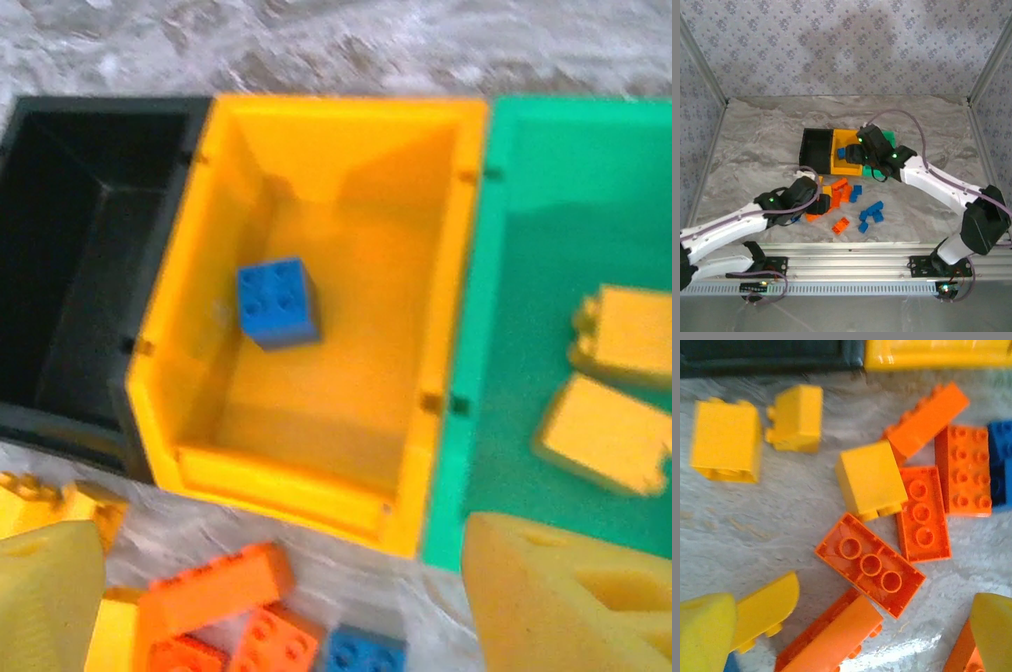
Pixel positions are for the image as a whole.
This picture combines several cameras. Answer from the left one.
Prompt: In camera terms, does the TCP go up or down to point at the green bin seen at column 555, row 210?
Response: Up

Prompt: How far is the yellow-orange bin seen at column 345, row 380 laterally from where the fingertips are? Don't use digits.
Response: Right by three centimetres

Prompt: Relative to the hand, does the green bin seen at column 555, row 210 fall on the left or right?
Response: Right

Prompt: how much further does the gripper need to advance to be level with the green bin seen at column 555, row 210
Don't use digits.
Response: Nineteen centimetres

Prompt: how far ahead along the gripper direction is the black bin seen at column 38, row 280
Don't use digits.
Response: Twenty-three centimetres

Prompt: Is the yellow-orange bin seen at column 345, row 380 beyond where the jaws end up after a 12 centimetres advance along their pointing direction?
Response: Yes

Prompt: How far must I translate sideways so my jaws align with the black bin seen at column 38, row 280? Don't use digits.
Response: Left by fourteen centimetres

